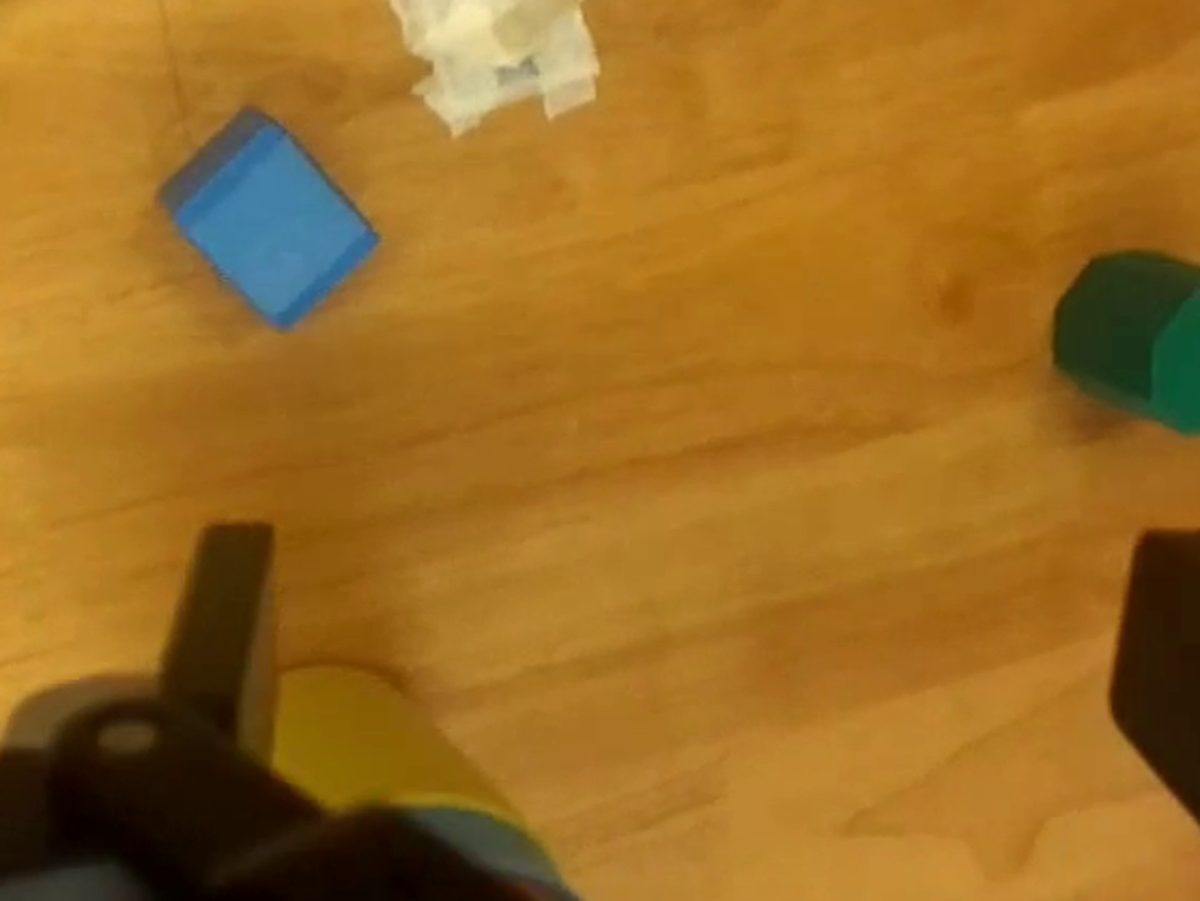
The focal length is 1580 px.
If the image is split into two equal columns numbered 0 and 1 from the right, which holds the small blue block located at (250, 201), column 1 or column 0?
A: column 0 B: column 1
Answer:
B
To move the small blue block located at (250, 201) to the centre of the picture, should it be slid left or right?
A: left B: right
Answer:
B
